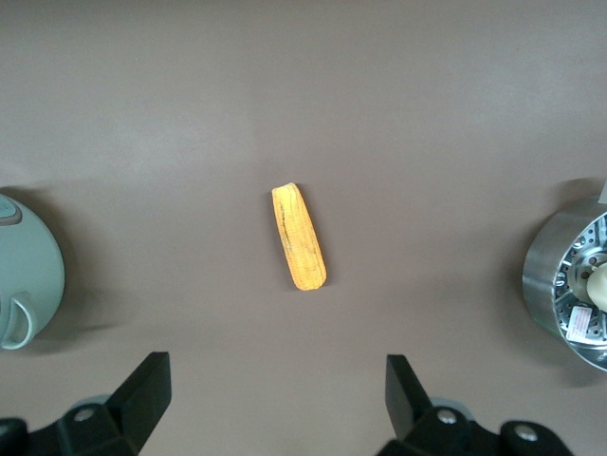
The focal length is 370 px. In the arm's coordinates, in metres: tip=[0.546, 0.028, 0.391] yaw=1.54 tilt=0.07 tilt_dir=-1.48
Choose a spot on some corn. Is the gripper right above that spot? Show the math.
Corn: at (299, 237)
Where the gripper would land: (312, 240)
Error right in the image ≈ -0.018 m
Error up in the image ≈ 0.006 m
Image right, in the arm's axes = (cos(yaw), sin(yaw)) = (cos(1.54), sin(1.54)) = (0.031, 1.000)
Image up, in the arm's axes = (-sin(yaw), cos(yaw)) = (-1.000, 0.031)
Move = error right * image right + error up * image up = -0.018 * (0.031, 1.000) + 0.006 * (-1.000, 0.031) = (-0.007, -0.018) m
Target = tip + move = (0.546, 0.028) + (-0.007, -0.018) = (0.539, 0.010) m
Distance to move = sqrt((-0.007)^2 + (-0.018)^2) = 0.019 m
Lined up (within 0.02 m)? 0.019 < 0.02, so yes
